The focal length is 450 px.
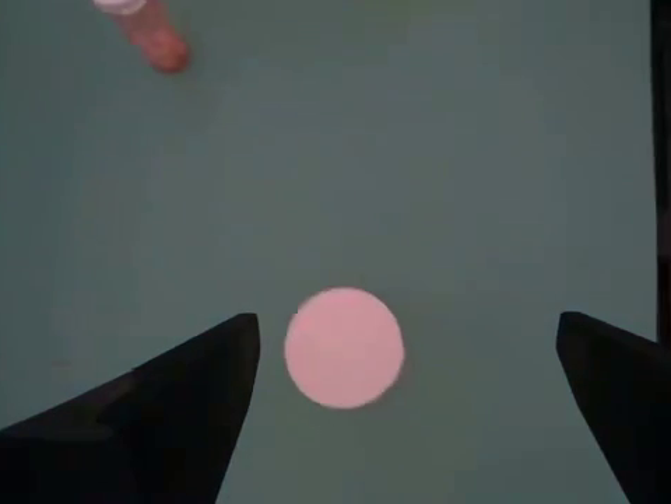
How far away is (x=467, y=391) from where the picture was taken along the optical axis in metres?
0.22

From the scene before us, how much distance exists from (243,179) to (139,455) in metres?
0.19

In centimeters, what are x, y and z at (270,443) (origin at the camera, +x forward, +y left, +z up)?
(22.7, 3.2, -9.5)

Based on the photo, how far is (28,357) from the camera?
0.787ft

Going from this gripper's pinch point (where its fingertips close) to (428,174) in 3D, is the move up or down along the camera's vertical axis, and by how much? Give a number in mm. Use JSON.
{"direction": "up", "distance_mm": 61}

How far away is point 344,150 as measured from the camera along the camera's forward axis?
0.24 meters

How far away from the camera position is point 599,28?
24.4cm

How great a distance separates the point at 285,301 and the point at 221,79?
127mm

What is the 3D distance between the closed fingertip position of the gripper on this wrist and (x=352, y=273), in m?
0.13

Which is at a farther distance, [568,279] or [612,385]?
[568,279]

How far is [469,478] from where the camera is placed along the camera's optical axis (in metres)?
0.22

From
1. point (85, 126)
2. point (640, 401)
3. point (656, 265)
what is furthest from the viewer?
point (85, 126)

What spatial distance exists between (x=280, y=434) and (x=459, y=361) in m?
0.10

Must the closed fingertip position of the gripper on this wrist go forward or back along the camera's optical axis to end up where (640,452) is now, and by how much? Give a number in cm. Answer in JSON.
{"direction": "back", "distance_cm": 3.3}

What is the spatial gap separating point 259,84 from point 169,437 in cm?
21.7

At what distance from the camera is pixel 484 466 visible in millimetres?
219

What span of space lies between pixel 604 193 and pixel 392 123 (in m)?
0.12

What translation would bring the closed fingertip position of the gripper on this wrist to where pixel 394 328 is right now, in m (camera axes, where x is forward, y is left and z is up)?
(0.063, -0.005, -0.009)

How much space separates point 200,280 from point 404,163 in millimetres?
124

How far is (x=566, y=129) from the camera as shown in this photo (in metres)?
0.24

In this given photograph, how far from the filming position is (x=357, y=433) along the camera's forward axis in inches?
8.87

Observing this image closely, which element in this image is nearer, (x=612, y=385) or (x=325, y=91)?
(x=612, y=385)

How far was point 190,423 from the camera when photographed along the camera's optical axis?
76mm

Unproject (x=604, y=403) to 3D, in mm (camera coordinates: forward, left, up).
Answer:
(85, -53, -30)

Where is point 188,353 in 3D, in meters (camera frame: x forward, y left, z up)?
(0.085, 0.027, -0.019)

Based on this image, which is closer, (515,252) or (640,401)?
(640,401)

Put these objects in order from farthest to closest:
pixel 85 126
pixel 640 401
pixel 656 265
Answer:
pixel 85 126 > pixel 656 265 > pixel 640 401
